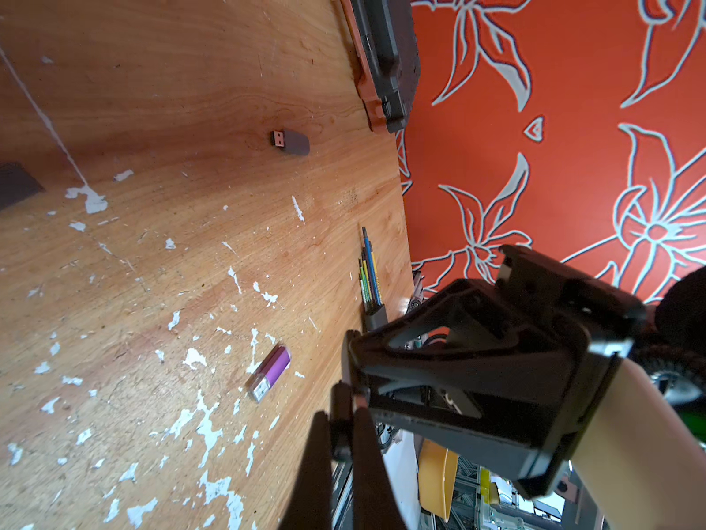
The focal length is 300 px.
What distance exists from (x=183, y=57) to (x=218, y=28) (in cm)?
4.6

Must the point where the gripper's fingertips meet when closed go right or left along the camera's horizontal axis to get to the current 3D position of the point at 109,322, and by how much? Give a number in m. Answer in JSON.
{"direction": "left", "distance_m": 0.125}

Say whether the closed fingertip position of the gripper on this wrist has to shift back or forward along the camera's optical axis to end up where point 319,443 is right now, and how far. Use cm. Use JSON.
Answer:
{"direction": "back", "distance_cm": 1.7}

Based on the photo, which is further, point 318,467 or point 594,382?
point 594,382

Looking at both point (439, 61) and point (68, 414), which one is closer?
point (68, 414)

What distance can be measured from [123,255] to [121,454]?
0.331ft

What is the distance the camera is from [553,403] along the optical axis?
0.13 meters

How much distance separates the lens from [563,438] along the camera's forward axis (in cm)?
14.5

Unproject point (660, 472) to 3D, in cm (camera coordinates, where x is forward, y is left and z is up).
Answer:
(11.1, -11.0, -6.9)

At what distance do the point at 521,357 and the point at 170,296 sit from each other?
0.634 feet

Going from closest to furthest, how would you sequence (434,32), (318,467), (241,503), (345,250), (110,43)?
(318,467)
(110,43)
(241,503)
(345,250)
(434,32)

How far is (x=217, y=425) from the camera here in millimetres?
215

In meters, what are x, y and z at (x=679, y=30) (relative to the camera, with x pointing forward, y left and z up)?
(0.459, -0.500, 0.338)

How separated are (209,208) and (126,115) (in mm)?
67

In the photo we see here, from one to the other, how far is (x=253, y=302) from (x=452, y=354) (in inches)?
6.75

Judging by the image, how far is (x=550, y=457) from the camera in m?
0.14

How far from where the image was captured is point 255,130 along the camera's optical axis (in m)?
0.25

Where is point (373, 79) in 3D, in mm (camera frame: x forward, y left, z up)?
(413, -29, 245)

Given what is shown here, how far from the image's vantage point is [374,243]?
49.5cm

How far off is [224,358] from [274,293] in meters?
0.07

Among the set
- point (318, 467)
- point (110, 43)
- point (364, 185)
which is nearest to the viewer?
point (318, 467)

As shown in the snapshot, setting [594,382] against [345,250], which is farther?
[345,250]

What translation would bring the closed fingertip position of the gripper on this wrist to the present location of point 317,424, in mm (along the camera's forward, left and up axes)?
(-10, 8, 5)

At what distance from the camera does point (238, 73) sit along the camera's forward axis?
0.23 metres

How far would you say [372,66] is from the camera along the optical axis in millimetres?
401

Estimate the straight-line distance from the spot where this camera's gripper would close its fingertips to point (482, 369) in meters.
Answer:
0.07

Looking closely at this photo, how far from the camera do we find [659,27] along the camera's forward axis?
1.525 feet
